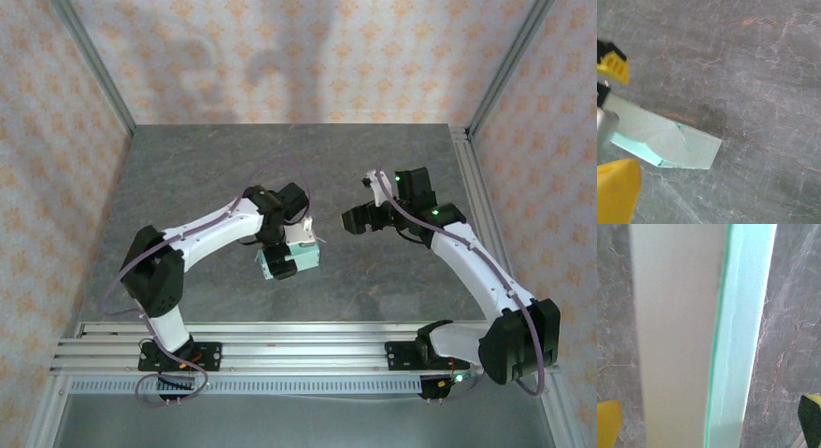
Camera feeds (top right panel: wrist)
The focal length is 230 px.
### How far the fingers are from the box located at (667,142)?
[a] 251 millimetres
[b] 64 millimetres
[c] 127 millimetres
c

